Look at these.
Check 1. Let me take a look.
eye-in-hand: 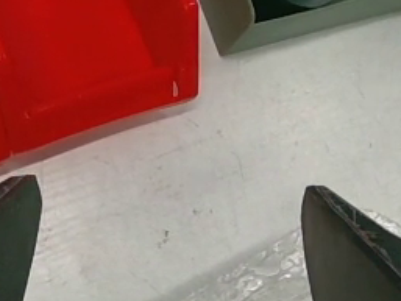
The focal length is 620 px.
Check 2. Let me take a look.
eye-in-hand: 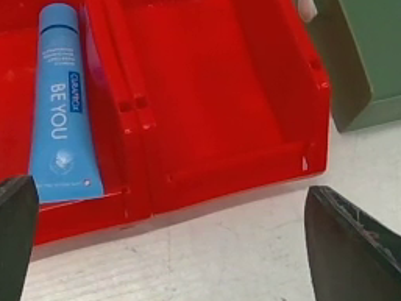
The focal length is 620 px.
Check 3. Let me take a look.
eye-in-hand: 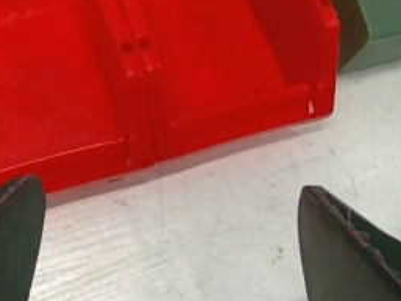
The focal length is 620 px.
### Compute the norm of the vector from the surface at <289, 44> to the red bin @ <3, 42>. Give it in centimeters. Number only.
18.7

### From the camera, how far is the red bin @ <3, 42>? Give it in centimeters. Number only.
39.8

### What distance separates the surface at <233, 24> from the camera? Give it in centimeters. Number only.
43.1

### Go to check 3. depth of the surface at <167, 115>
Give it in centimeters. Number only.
34.9

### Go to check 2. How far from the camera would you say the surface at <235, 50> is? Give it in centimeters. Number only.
46.1

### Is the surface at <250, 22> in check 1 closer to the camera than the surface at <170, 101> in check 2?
yes

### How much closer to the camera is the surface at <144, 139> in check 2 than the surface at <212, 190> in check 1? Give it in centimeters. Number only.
5.4

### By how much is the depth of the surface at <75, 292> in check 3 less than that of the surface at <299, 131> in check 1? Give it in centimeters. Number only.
6.8

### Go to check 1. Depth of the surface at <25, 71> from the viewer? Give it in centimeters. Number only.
38.4

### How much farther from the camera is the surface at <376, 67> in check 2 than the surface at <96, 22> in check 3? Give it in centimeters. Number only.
11.1

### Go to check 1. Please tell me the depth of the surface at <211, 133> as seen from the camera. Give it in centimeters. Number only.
41.4

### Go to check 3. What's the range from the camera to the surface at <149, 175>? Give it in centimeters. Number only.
39.4

